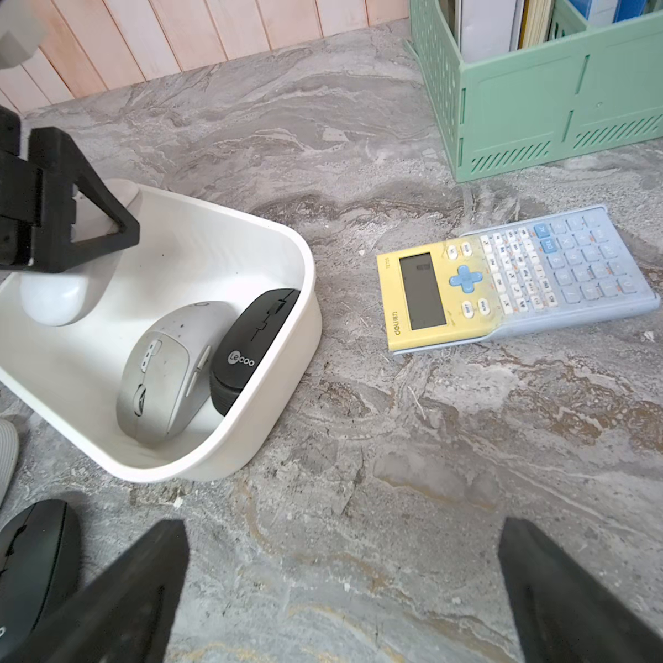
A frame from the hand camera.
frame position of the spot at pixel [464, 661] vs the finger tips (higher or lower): lower
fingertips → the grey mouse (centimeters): 19.5
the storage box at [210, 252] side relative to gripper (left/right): left
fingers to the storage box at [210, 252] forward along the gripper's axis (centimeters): 25.1
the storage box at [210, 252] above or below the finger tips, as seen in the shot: above
